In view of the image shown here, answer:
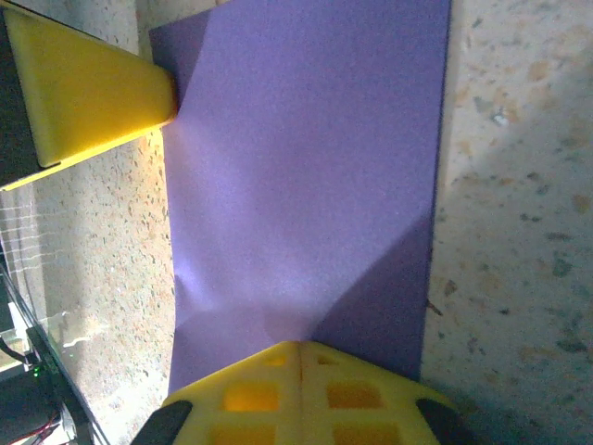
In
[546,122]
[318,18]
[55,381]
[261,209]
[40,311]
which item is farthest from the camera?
[40,311]

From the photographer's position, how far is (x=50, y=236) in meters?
0.283

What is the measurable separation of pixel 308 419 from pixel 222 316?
0.068m

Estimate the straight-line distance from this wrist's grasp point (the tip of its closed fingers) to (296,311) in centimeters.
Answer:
1.3

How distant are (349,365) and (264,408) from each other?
19 millimetres

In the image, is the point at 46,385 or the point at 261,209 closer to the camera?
the point at 261,209

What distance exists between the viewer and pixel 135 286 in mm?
172

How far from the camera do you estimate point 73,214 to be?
0.731 ft

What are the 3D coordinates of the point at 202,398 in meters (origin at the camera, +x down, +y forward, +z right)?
(0.031, 0.064, -0.017)

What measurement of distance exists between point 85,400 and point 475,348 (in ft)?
1.222

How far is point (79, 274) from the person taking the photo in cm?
24.5

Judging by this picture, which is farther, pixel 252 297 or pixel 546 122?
pixel 252 297

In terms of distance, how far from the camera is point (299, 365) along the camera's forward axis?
0.249ft

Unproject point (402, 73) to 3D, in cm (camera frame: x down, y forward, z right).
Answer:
(-2.6, 6.1, 1.8)

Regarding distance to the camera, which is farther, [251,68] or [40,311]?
[40,311]

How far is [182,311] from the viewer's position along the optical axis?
0.138 m

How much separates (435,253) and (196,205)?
0.256 ft

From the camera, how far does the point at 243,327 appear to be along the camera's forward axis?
0.369ft

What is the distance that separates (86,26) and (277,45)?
117 millimetres

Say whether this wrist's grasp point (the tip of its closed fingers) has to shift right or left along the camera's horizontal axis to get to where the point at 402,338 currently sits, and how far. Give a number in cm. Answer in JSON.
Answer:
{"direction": "right", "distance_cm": 2.0}

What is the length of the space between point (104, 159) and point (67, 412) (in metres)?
0.318

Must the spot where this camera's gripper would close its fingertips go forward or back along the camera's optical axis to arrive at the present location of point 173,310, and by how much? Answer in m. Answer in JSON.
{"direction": "forward", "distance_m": 0.054}

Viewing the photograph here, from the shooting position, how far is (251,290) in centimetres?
10.6

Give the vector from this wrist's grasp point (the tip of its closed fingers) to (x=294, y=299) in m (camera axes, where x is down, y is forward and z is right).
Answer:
(-0.016, 0.000, -0.002)

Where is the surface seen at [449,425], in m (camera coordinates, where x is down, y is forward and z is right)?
(0.031, 0.056, 0.024)

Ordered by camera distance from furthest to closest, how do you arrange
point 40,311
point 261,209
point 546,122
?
1. point 40,311
2. point 261,209
3. point 546,122

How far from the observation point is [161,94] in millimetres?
106
